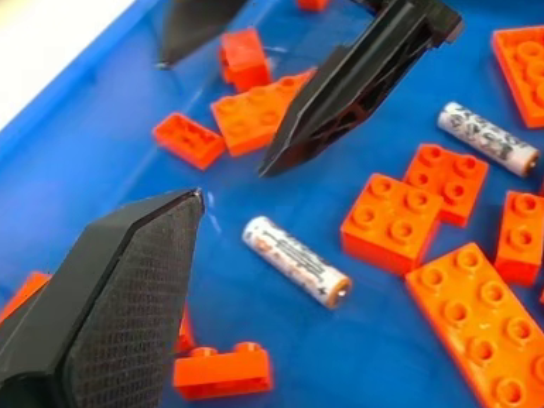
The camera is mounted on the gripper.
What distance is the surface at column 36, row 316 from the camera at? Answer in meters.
0.066
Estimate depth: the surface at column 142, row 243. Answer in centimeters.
7.8
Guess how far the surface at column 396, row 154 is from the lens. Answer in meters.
0.241
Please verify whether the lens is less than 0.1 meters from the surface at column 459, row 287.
No
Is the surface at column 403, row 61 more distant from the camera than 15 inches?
No
